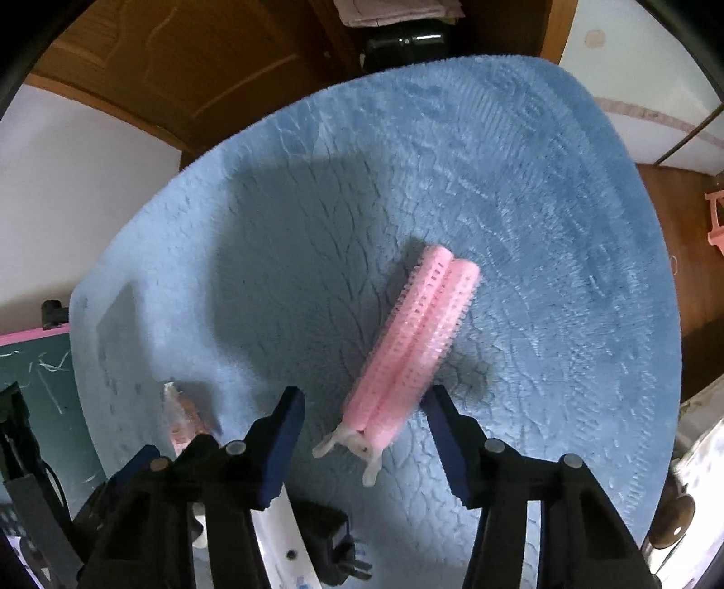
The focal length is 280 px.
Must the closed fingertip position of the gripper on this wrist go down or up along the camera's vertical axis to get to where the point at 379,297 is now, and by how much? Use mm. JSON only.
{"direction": "up", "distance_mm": 46}

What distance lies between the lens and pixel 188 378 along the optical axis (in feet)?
0.513

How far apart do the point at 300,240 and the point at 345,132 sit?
6.4cm

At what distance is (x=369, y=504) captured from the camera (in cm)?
12.7

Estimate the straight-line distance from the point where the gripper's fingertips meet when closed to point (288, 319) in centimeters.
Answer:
5.4

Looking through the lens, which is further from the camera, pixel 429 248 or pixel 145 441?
pixel 145 441

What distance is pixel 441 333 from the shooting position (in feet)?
0.323

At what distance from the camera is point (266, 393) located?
0.457 ft

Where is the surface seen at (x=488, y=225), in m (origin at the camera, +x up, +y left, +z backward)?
(0.041, -0.053, -0.109)

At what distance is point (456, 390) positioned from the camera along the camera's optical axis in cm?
11.5

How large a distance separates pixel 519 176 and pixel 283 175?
0.121 meters

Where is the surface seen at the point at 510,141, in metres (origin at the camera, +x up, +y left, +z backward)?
(0.087, -0.070, -0.102)

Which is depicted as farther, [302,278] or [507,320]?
[302,278]

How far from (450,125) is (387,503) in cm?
19.6

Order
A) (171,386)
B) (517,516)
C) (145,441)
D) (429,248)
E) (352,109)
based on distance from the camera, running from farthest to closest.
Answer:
1. (145,441)
2. (171,386)
3. (352,109)
4. (429,248)
5. (517,516)

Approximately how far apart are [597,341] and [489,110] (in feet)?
0.411

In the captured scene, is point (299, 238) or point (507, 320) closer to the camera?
point (507, 320)

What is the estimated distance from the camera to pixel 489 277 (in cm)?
11.0

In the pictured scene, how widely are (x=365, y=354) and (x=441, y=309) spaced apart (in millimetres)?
44

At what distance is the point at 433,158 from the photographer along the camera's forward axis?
11.3 centimetres

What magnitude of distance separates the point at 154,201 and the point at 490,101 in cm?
24.9

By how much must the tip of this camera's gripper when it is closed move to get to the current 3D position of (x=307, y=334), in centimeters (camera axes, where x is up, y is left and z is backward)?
(2.9, 2.9, -0.3)

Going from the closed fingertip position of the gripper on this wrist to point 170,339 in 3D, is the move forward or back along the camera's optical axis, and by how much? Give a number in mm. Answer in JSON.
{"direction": "forward", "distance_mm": 31}

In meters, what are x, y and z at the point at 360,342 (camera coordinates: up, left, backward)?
(-0.010, 0.003, -0.125)

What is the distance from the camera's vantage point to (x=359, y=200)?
0.404ft

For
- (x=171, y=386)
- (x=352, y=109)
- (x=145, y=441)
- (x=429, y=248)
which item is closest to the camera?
(x=429, y=248)

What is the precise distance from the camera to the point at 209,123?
84.8 centimetres
